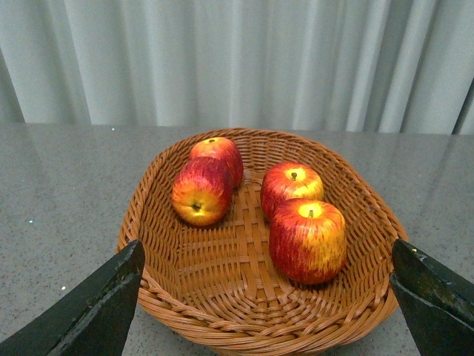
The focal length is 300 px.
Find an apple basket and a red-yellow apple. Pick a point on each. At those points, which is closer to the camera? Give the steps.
Apple basket: pixel (212, 285), depth ≈ 26.0 cm
Red-yellow apple: pixel (306, 241), depth ≈ 23.0 cm
Depths: 23.0 < 26.0
Closer: red-yellow apple
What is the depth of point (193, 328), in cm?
16.3
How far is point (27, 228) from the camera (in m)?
0.345
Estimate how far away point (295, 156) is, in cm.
42.1
